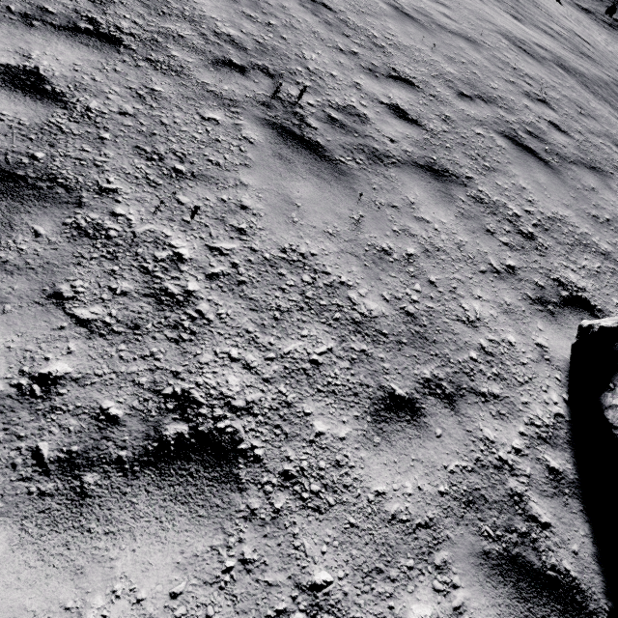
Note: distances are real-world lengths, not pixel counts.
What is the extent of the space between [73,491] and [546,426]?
3.19m

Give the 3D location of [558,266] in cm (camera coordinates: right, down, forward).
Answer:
(302, -52, 373)

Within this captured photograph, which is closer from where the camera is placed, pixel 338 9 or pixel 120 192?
pixel 120 192

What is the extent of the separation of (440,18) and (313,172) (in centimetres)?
736

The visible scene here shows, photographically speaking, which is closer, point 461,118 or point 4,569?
point 4,569

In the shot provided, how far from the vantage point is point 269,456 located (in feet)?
5.86

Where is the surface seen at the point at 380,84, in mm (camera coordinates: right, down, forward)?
(1067, -3329, 4582)

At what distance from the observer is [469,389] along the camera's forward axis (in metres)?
2.45

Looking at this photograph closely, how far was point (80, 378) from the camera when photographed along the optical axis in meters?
1.69

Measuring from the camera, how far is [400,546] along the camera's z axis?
176 centimetres

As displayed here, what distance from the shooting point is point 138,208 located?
91.7 inches

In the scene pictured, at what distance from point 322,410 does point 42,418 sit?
1499mm

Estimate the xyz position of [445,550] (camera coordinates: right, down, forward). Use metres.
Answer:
(0.80, 1.42, 1.82)

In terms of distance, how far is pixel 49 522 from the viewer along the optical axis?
138 cm

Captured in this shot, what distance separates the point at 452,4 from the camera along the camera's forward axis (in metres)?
8.52

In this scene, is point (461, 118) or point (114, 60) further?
point (461, 118)

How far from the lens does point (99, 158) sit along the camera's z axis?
2434 mm

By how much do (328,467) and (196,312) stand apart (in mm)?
1296

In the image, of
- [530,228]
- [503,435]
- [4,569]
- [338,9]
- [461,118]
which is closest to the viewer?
[4,569]

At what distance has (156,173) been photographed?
254cm

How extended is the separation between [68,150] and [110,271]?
1.18 m

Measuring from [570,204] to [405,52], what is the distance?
3.80 m

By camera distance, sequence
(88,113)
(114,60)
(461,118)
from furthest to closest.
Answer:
1. (461,118)
2. (114,60)
3. (88,113)
